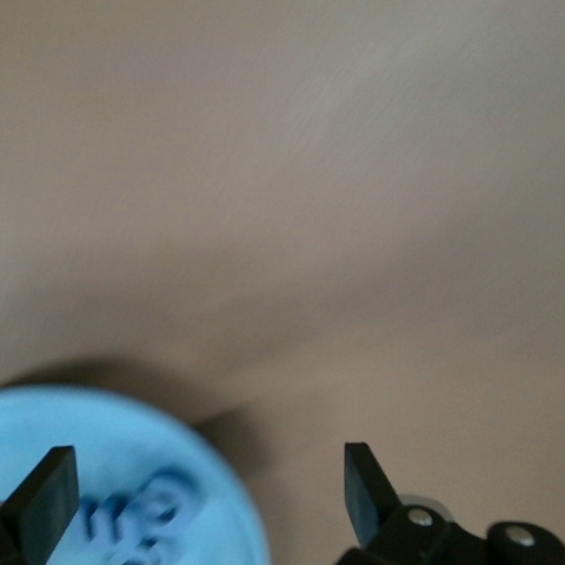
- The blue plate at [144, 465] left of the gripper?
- Yes.
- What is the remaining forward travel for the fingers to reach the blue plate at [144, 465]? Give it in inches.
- ~2.0 inches.
